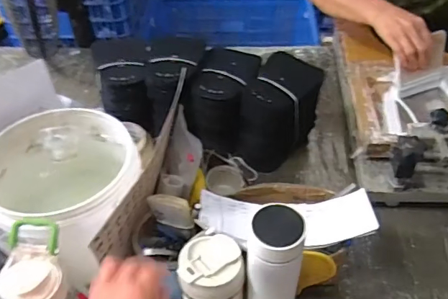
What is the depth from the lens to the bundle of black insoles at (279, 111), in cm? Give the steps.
Edges: (301, 59), (251, 167)
True span parallel to the image plane ≈ 22.5 cm
Apparent span = √((301 − 251)² + (167 − 59)²) = 119 px
Focal length ≈ 450 px
Depth = focal length × true span / apparent span = 450 × 22.5 / 119 = 85.1 cm
